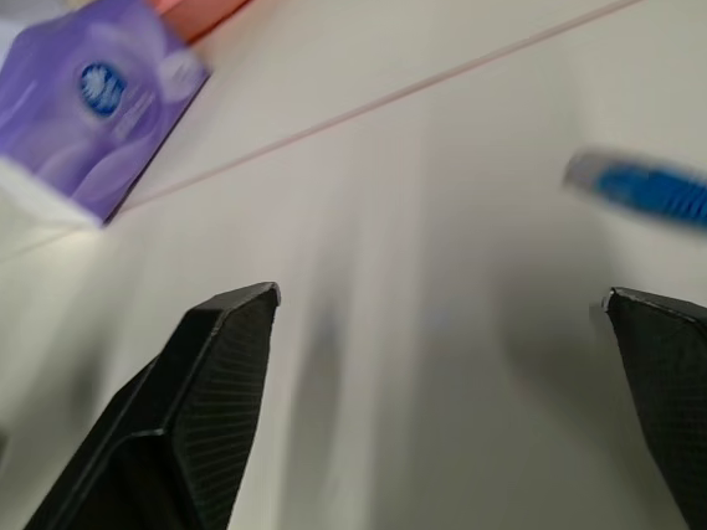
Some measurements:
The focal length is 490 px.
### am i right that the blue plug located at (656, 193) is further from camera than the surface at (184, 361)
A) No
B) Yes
B) Yes

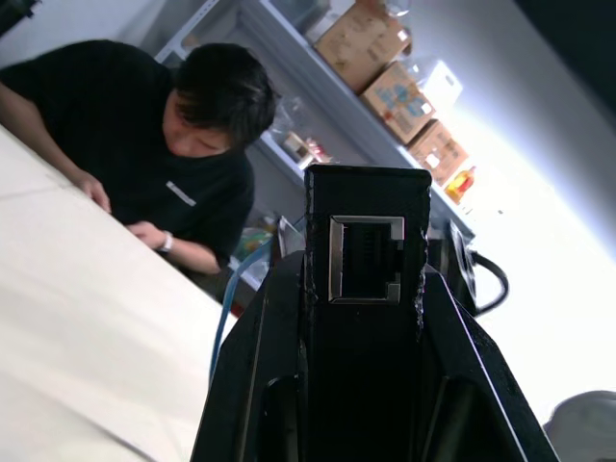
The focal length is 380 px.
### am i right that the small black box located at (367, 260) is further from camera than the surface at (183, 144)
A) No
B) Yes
A) No

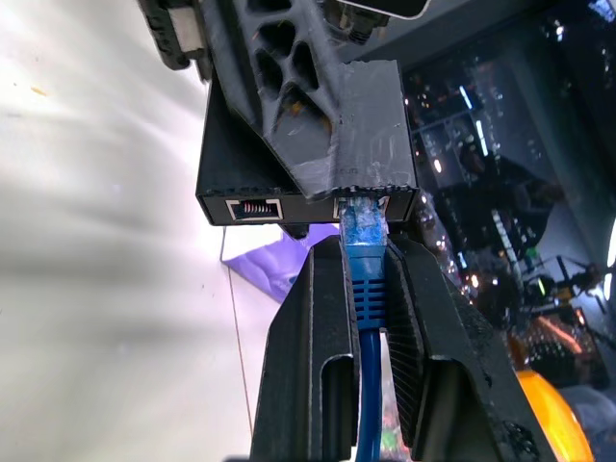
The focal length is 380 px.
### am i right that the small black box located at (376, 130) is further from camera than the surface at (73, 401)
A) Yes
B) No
B) No

